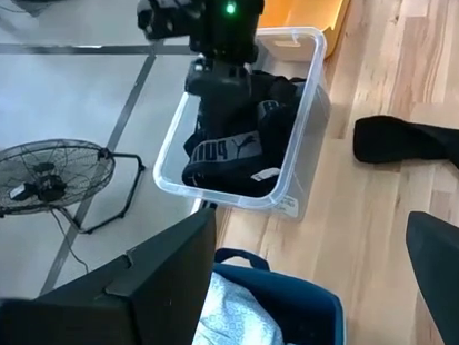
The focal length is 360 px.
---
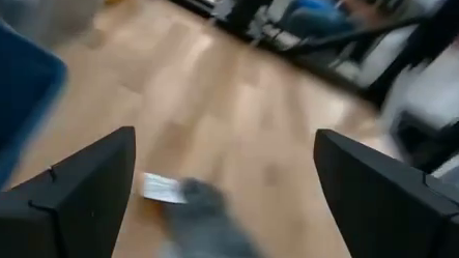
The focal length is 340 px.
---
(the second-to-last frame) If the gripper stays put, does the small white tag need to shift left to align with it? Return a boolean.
False
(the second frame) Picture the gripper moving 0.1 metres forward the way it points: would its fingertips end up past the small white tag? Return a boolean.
False
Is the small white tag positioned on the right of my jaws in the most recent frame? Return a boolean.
False
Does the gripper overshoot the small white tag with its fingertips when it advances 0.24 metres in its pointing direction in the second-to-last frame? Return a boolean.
False
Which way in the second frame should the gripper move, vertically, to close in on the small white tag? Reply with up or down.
Down
